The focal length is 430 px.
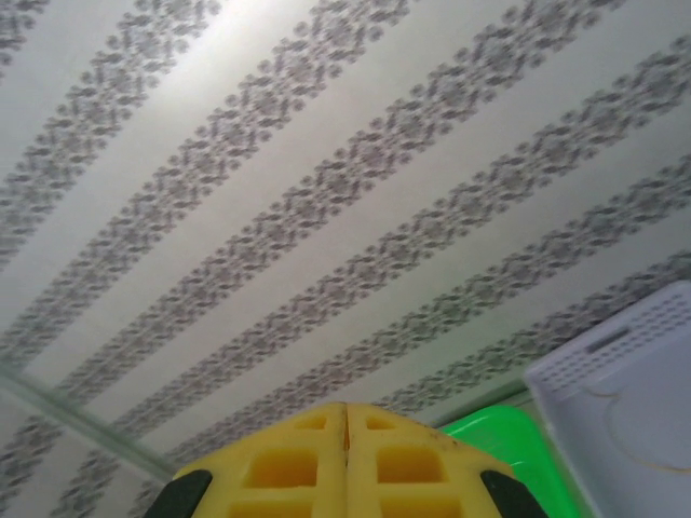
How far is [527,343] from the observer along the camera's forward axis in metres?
0.68

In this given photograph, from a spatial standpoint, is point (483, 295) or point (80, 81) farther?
point (483, 295)

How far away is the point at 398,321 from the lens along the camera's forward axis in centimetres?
68.1

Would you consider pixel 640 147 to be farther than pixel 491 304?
No

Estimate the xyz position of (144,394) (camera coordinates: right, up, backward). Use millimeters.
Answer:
(-399, -259, -834)

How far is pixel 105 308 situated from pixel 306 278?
35.8 centimetres

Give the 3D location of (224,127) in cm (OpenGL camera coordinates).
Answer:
(-15.3, 17.1, -53.4)

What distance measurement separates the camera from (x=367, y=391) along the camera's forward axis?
0.78 m

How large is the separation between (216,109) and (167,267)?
26.6 cm

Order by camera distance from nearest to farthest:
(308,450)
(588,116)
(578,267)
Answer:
1. (308,450)
2. (588,116)
3. (578,267)

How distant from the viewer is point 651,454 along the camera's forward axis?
0.52 meters

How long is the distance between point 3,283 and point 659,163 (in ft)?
3.23

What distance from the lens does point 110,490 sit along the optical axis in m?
0.86

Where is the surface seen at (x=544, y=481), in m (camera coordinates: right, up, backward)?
(0.272, -0.298, -0.574)

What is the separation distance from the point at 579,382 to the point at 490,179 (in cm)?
34.4

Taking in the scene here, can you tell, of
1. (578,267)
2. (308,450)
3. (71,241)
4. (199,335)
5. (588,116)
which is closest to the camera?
(308,450)

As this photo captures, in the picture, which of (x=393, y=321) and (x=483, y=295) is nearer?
(x=483, y=295)

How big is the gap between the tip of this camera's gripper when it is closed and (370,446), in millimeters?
23

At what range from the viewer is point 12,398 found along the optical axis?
0.81 m

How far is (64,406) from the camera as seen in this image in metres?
0.86

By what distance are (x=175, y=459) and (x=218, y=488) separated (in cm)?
104.3

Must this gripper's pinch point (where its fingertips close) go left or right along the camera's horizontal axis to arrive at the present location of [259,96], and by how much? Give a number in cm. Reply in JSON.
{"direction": "left", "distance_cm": 10.4}

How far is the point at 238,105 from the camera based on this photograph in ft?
1.70

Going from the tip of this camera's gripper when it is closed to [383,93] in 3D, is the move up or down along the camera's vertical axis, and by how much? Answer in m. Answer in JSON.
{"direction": "up", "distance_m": 0.235}

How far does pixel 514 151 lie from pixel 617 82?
12.5 centimetres

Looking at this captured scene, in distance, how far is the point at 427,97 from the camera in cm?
49.5

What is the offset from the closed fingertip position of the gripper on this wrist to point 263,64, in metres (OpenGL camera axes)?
(-0.095, 0.267, -0.397)
